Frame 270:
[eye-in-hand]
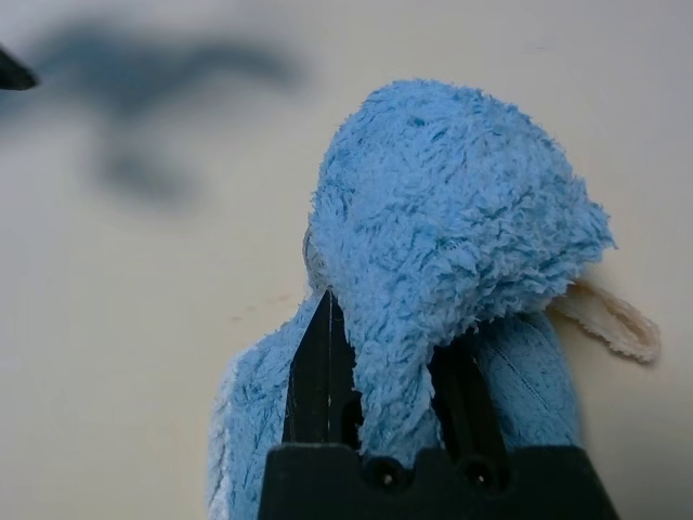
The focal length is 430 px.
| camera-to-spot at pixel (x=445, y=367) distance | 9cm |
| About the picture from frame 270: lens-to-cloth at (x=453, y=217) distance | 8cm |
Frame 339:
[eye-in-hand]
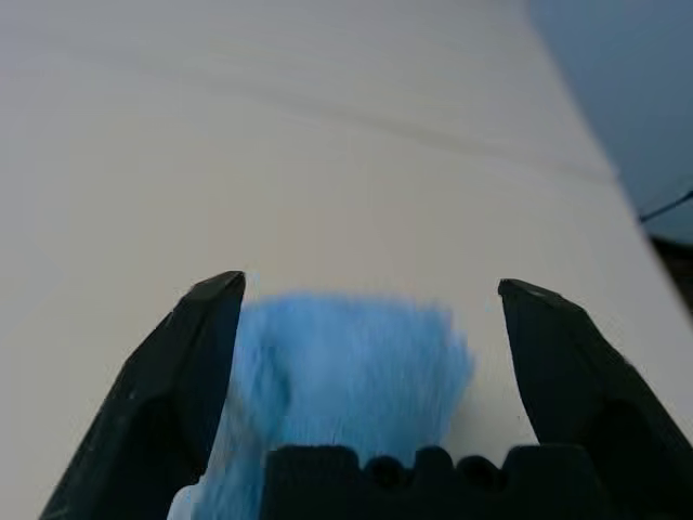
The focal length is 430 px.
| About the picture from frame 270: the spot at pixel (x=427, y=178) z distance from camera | 8cm |
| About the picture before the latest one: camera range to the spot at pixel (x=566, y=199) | 9cm |
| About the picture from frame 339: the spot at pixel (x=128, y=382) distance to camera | 7cm |
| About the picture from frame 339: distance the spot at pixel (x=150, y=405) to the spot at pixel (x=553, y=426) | 8cm |
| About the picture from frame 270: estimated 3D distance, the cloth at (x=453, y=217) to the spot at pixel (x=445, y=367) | 3cm |
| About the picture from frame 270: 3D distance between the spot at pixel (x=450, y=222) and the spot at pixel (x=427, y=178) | 1cm |
